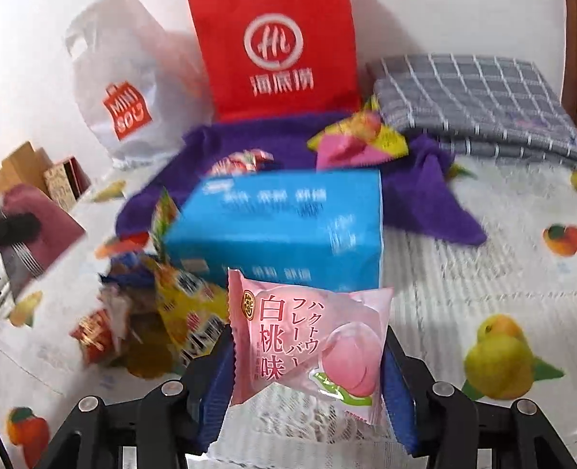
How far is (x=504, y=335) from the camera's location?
152 mm

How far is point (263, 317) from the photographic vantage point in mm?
105

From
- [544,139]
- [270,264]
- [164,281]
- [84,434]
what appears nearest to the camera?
[84,434]

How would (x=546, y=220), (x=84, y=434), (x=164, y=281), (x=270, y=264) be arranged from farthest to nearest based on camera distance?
(x=546, y=220) → (x=270, y=264) → (x=164, y=281) → (x=84, y=434)

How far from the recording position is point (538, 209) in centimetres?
23.5

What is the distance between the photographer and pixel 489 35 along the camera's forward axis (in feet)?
1.185

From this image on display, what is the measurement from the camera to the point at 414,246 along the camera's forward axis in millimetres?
231

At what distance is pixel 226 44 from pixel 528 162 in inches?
18.22

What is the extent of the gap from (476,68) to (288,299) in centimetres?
52.8

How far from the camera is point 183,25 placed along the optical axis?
1.489 feet

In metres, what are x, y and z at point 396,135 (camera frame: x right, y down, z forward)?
(0.116, -0.110, 0.297)

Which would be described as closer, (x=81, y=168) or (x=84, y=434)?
(x=84, y=434)

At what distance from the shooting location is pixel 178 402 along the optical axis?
0.223 feet

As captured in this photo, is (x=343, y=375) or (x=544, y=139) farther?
(x=544, y=139)

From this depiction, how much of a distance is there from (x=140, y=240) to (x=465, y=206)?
0.353m

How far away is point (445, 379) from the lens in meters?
0.142

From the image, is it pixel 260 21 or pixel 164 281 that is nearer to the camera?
pixel 164 281

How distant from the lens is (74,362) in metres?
0.192

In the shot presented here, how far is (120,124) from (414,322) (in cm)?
53.4

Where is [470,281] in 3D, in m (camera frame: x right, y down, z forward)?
(0.137, 0.034, 0.192)

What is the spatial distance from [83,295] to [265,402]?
0.237 meters

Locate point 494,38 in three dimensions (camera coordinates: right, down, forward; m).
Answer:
(0.372, -0.380, 0.360)

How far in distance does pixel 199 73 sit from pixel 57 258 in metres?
0.435
